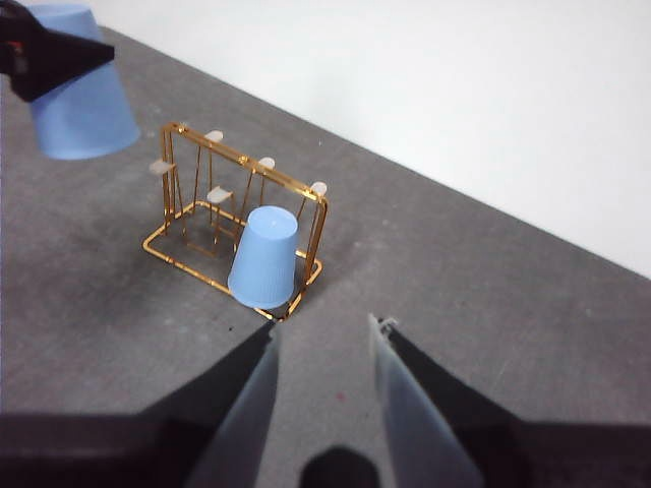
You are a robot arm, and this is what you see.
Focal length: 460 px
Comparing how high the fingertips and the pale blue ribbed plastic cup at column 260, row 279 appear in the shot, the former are lower.
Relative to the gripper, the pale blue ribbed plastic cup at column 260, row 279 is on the left.
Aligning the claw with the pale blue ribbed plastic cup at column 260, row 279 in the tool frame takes 83 mm to the left and 155 mm down.
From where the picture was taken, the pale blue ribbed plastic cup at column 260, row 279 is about 521 mm away.
